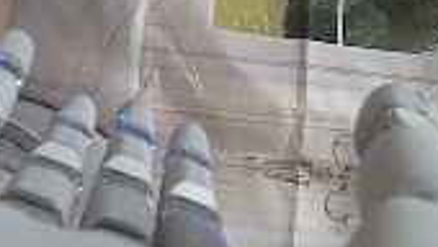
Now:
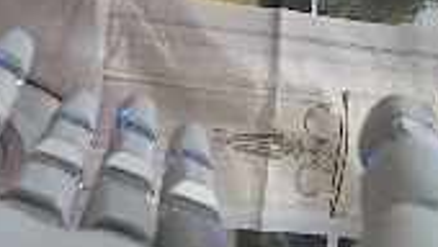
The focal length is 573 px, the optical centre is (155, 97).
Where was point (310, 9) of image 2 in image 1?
[335, 39]
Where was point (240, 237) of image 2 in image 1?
out of view
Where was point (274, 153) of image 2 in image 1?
[302, 179]
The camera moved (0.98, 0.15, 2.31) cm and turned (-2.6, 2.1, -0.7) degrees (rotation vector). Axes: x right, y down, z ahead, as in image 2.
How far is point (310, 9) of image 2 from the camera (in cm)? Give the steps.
Same point in image 1: (335, 39)
Lens distortion: small, but non-square pixels can throw off triangulation
Depth ≈ 53.6 cm
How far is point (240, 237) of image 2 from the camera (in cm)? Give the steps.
Same point in image 1: out of view, so can't triangulate
Depth ≈ 52.9 cm
